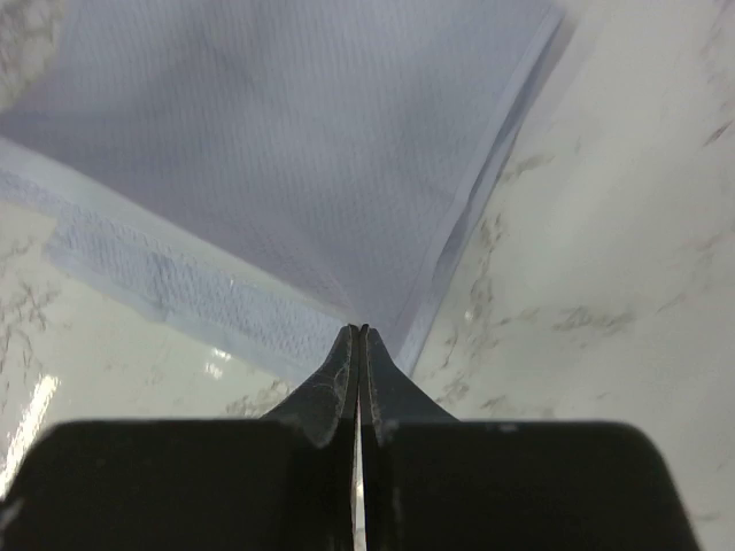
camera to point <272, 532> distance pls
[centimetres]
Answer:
Estimated at 3.2 cm.
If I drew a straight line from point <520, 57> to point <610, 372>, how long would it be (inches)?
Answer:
The distance is about 6.6 in.
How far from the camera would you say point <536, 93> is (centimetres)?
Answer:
The camera is 22.6 cm from point <536, 93>.
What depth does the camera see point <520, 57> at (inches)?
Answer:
About 8.9 in from the camera.
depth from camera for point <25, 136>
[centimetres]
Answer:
Roughly 26.7 cm.
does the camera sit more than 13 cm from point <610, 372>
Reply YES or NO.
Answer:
YES.
